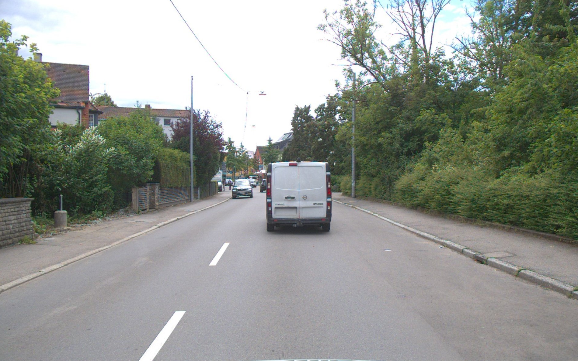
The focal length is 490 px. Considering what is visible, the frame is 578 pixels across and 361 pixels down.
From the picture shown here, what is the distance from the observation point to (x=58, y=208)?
18668 mm

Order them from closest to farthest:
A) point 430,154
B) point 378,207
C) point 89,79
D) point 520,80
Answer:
point 520,80 < point 430,154 < point 378,207 < point 89,79

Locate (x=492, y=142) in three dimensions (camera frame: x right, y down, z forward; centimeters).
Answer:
(626, -111, 1502)

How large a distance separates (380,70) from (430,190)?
12945 millimetres

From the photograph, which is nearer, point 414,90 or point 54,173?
point 54,173

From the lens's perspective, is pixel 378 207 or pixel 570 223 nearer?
pixel 570 223

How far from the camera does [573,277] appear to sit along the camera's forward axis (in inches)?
296

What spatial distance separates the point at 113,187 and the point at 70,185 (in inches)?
91.6

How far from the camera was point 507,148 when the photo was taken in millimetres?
14948

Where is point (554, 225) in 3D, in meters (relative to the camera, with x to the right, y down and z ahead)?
(6.14, 0.99, 11.30)

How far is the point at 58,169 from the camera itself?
1883 cm

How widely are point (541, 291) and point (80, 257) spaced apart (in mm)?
8747

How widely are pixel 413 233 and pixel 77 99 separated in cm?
3171

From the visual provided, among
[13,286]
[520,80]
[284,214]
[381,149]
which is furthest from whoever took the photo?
[381,149]

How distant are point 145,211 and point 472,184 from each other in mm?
14072

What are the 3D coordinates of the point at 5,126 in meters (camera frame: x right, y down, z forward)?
(-6.96, -1.27, 12.14)

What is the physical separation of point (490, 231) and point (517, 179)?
1.52 meters

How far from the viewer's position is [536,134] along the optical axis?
14.1 m

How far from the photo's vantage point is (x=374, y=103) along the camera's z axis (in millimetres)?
27435

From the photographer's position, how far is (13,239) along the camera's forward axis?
1088 centimetres

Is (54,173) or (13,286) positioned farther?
(54,173)

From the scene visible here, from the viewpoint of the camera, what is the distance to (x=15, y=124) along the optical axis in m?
12.1

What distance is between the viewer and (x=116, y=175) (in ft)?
70.8
